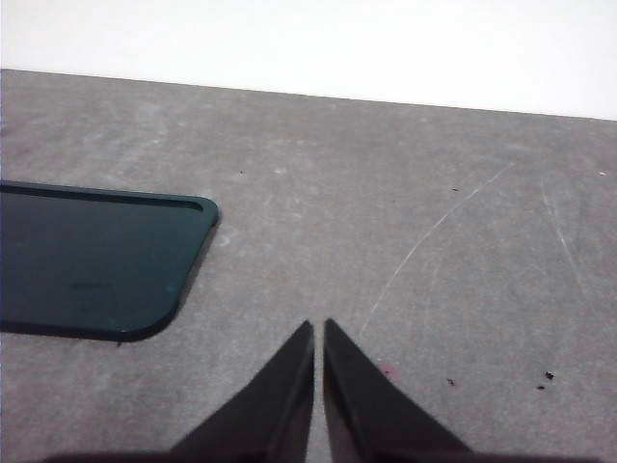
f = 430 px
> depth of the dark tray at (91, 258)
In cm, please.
About 31.5 centimetres.
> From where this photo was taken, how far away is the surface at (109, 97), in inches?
About 24.0 inches.
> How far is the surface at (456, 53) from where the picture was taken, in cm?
About 64.2 centimetres.
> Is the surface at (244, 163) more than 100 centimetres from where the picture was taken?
No.
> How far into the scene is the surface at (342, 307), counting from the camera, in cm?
About 29.7 centimetres.
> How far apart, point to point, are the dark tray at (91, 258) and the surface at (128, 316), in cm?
About 7.2 centimetres.
